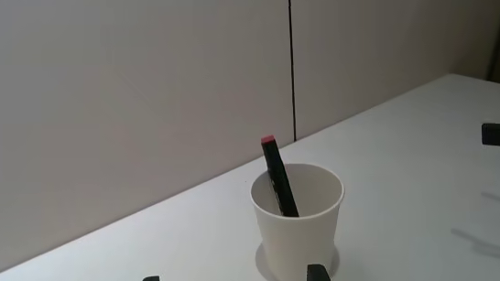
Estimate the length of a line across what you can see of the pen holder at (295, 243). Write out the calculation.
True size ≈ 6.9 cm
Edges: (259, 226), (335, 226)
Size in pixels = 335 - 259 = 76 px
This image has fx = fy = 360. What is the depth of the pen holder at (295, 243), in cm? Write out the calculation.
Depth = focal length * true size / size in pixels = 360 * 6.9 / 76 = 32.7 cm
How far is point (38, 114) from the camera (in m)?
0.400
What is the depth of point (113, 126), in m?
0.449
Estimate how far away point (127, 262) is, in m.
0.441
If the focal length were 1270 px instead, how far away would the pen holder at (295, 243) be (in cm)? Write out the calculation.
Depth = focal length * true size / size in pixels = 1270 * 6.9 / 76 = 115.3 cm
